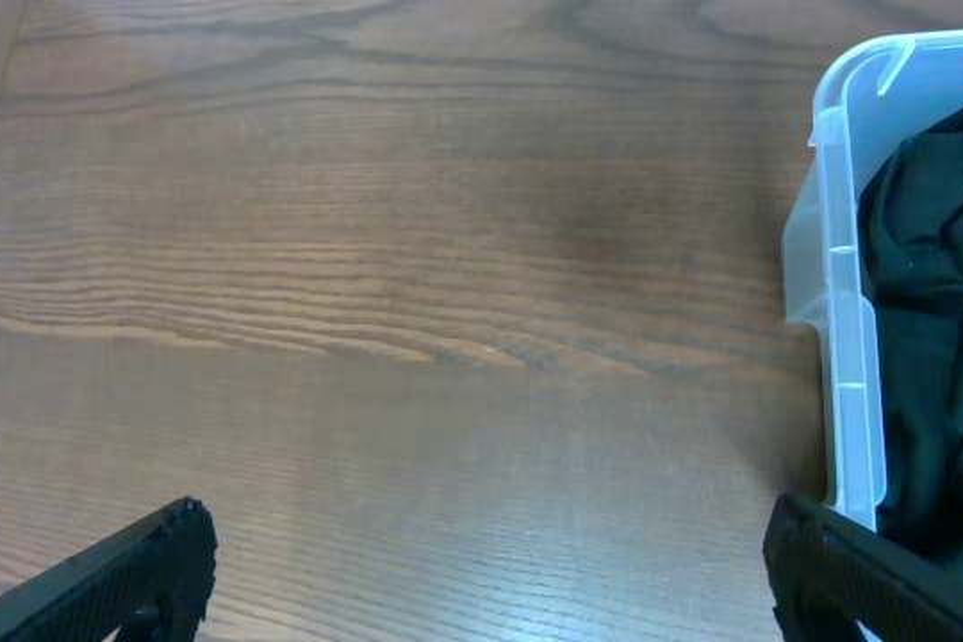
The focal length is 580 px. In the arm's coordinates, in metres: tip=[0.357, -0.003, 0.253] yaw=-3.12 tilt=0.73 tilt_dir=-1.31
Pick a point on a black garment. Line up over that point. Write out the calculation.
Black garment: at (954, 195)
Going straight down, the gripper lands at: (567, 485)
Offset right in the image ≈ 0.179 m
Offset up in the image ≈ 0.127 m
Image right, in the arm's axes = (cos(yaw), sin(yaw)) = (cos(-3.12), sin(-3.12)) = (-1.000, -0.022)
Image up, in the arm's axes = (-sin(yaw), cos(yaw)) = (0.022, -1.000)
Move = offset right · image right + offset up · image up = 0.179 · (-1.000, -0.022) + 0.127 · (0.022, -1.000) = (-0.176, -0.131) m
New position = tip + move = (0.357, -0.003) + (-0.176, -0.131) = (0.181, -0.134) m
Distance to move = √((-0.176)² + (-0.131)²) = 0.219 m
Already lined up (within 0.02 m)? 0.219 ≥ 0.02, so no
